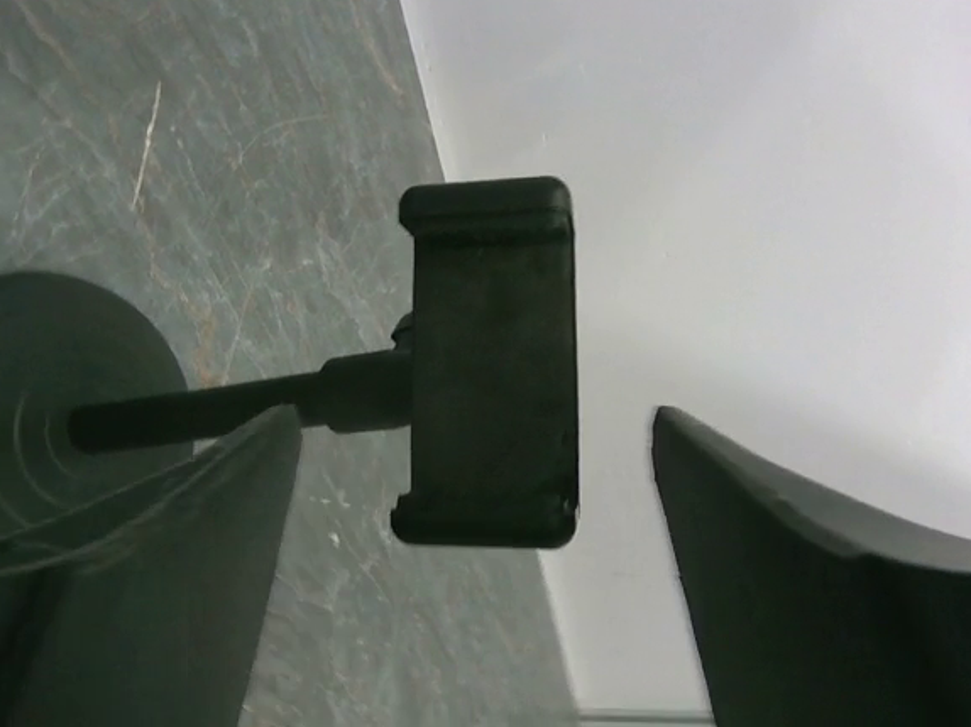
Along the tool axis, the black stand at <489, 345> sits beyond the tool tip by 1.0 centimeters.
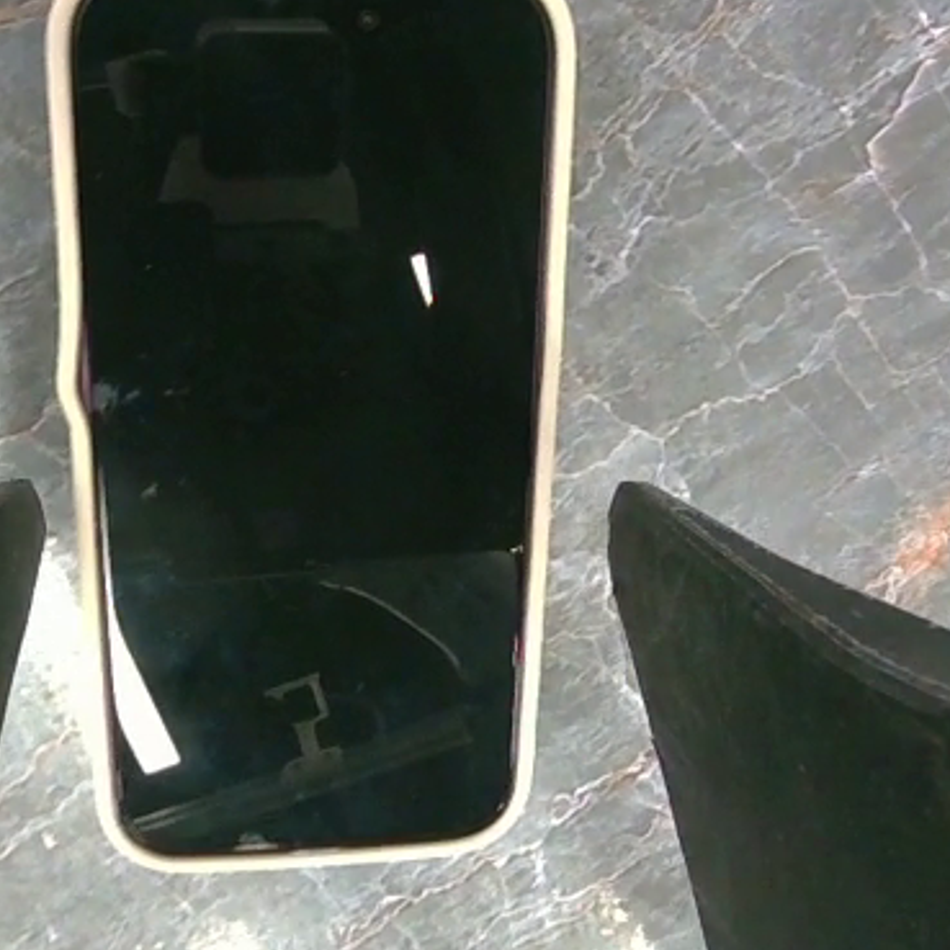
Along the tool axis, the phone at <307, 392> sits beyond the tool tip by 1.8 centimeters.
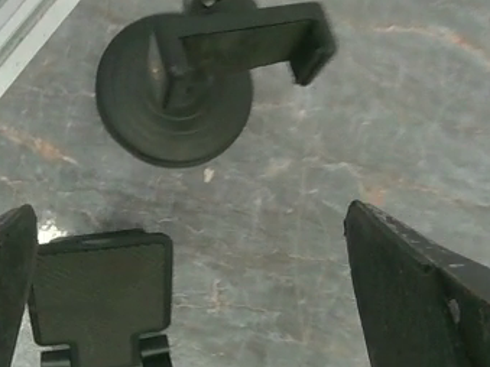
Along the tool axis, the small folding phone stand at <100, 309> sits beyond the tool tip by 3.3 centimeters.
